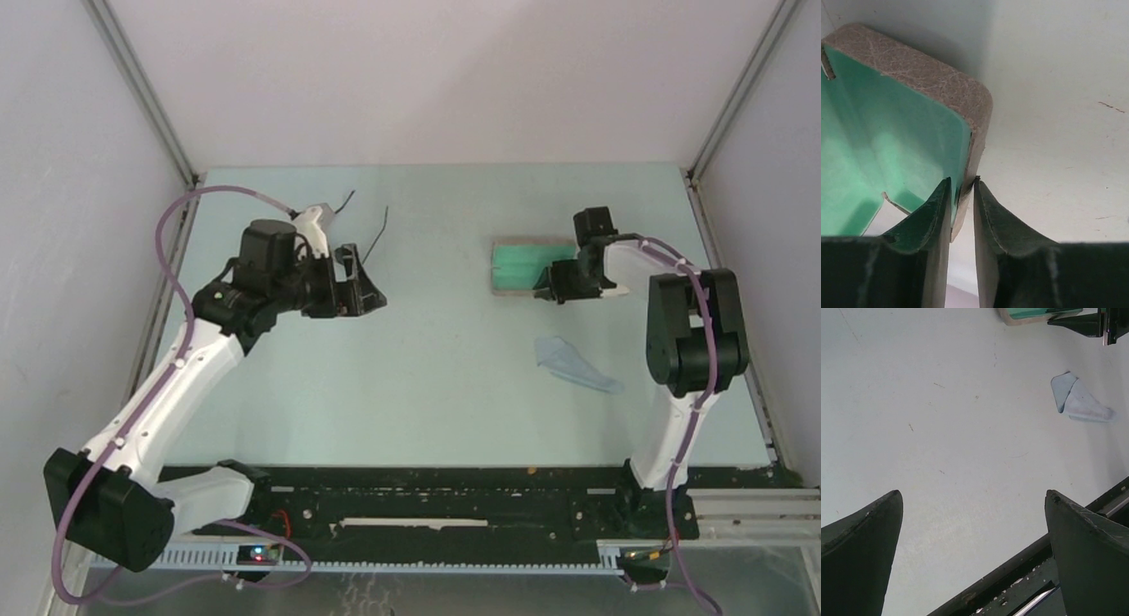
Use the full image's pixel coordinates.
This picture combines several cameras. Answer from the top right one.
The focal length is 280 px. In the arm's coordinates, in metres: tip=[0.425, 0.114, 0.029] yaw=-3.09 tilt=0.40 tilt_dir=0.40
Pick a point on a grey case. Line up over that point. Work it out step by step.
Grey case: at (909, 64)
Spot straight below the gripper: (973, 159)
Error right in the picture ≈ -0.019 m
Error up in the picture ≈ 0.075 m
Picture right, in the arm's axes = (cos(yaw), sin(yaw)) = (cos(-3.09), sin(-3.09)) = (-0.999, -0.052)
Picture up, in the arm's axes = (-sin(yaw), cos(yaw)) = (0.052, -0.999)
Move = error right × picture right + error up × picture up = -0.019 × (-0.999, -0.052) + 0.075 × (0.052, -0.999) = (0.023, -0.074) m
Goal = tip + move = (0.425, 0.114) + (0.023, -0.074) = (0.448, 0.040) m
Length of the move = √(0.023² + (-0.074)²) = 0.077 m
Lined up before the move (within 0.02 m)? 0.077 ≥ 0.02, so no
